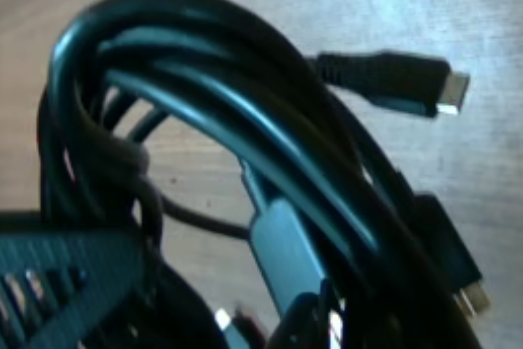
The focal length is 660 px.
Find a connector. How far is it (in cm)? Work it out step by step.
Location: (410, 84)
Endpoints: (384, 107), (394, 51)
Apparent size = √((394 - 384)² + (107 - 51)²) = 57 px
Real size ≈ 1.5 cm
Depth = focal length · real size / apparent size = 660 · 1.5 / 57 = 17.4 cm
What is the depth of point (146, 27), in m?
0.112
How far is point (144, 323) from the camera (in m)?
0.172
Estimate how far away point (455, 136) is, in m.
0.275
